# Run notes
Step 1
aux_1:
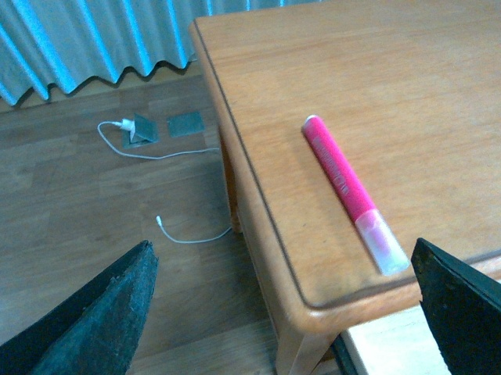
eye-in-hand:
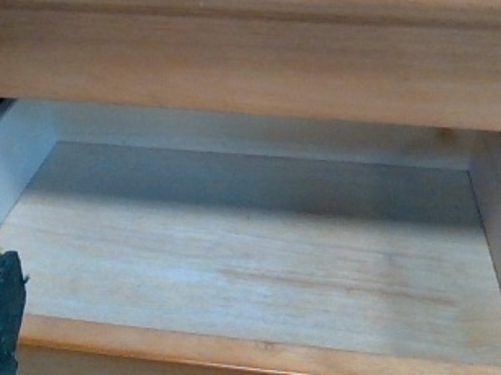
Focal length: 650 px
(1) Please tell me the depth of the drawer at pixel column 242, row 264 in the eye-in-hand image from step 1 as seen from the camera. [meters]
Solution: 0.420
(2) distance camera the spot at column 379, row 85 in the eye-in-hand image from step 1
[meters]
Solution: 0.331
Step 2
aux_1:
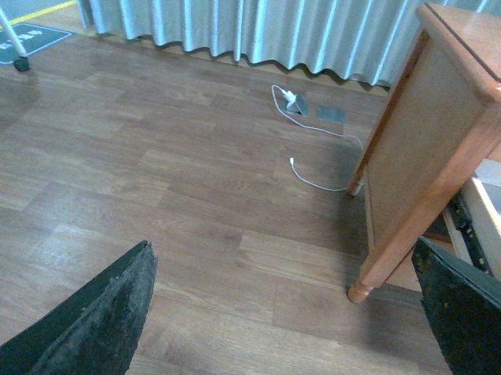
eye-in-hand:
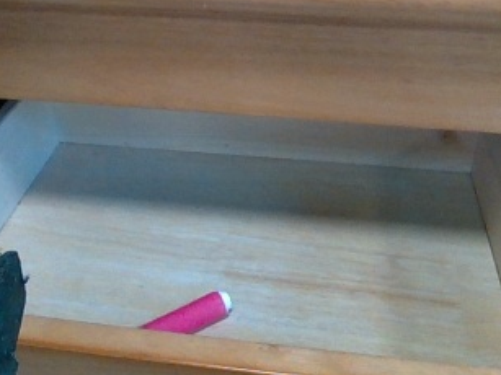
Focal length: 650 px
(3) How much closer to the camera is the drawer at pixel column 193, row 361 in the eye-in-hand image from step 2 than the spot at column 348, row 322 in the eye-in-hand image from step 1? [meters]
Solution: 0.152
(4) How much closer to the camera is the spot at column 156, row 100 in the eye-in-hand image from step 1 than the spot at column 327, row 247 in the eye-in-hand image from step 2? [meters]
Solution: 0.080
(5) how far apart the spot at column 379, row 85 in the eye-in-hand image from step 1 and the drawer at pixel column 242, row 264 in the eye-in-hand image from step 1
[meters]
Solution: 0.152
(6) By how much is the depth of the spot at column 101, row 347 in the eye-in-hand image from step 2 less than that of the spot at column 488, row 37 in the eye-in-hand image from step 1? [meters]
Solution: 0.072
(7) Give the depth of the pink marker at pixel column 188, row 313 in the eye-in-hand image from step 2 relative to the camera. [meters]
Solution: 0.372
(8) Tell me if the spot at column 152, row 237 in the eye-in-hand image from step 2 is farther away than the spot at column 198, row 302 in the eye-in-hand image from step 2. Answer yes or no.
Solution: Yes
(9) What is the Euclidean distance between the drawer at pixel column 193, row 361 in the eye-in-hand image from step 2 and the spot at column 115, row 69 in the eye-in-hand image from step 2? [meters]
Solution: 0.174
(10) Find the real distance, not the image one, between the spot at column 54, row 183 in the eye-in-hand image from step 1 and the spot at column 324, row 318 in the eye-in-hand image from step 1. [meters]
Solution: 0.222
